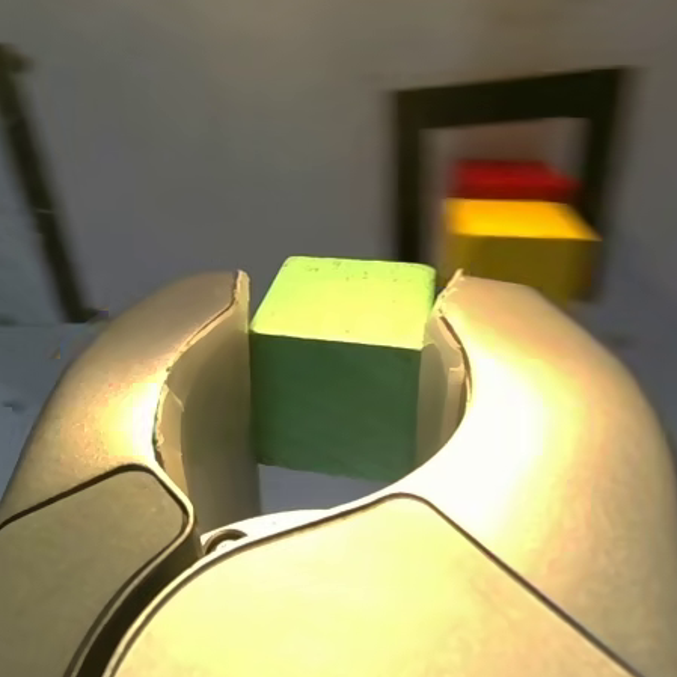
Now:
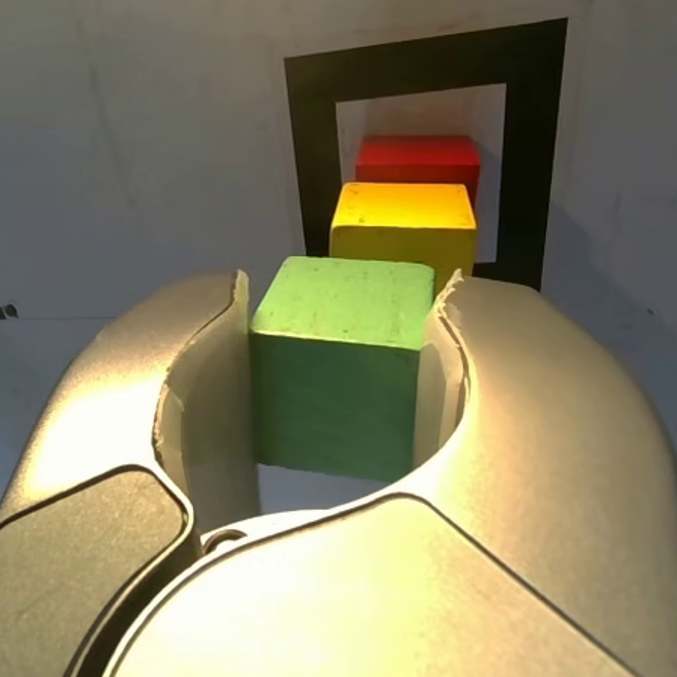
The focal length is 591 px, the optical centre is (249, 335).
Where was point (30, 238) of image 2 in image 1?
[130, 247]
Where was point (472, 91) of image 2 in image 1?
[548, 124]
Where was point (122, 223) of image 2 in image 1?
[222, 234]
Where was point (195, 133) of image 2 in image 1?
[300, 155]
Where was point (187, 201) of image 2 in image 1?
[286, 214]
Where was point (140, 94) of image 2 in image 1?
[253, 120]
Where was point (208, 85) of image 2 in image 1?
[317, 113]
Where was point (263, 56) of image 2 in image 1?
[369, 90]
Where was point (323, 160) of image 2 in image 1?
[413, 180]
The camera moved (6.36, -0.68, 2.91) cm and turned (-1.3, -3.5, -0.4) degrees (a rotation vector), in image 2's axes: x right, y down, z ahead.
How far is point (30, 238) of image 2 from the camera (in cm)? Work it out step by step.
In image 1: (130, 247)
Lens distortion: small
With the camera's turn undone = (130, 247) rotated by (1.3, 3.5, 0.4) degrees = (167, 234)
Shift in x = 167 - 30 = 137 px
Pixels from centre = 167 - 249 = -82 px
Depth = (focal length * move right - pixels from centre * move ahead) / shift = (591 * 6.36 - (-82) * 2.91) / 137 = (3758.76 - (-238.62)) / 137 = 3997.38 / 137 = 29.2 cm
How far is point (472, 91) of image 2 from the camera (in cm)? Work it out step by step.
In image 1: (548, 124)
Lens distortion: small
With the camera's turn undone = (548, 124) rotated by (1.3, 3.5, 0.4) degrees = (599, 104)
Shift in x = 599 - 472 = 127 px
Pixels from centre = 599 - 249 = 350 px
Depth = (focal length * move right - pixels from centre * move ahead) / shift = (591 * 6.36 - 350 * 2.91) / 127 = (3758.76 - 1018.5) / 127 = 2740.26 / 127 = 21.6 cm
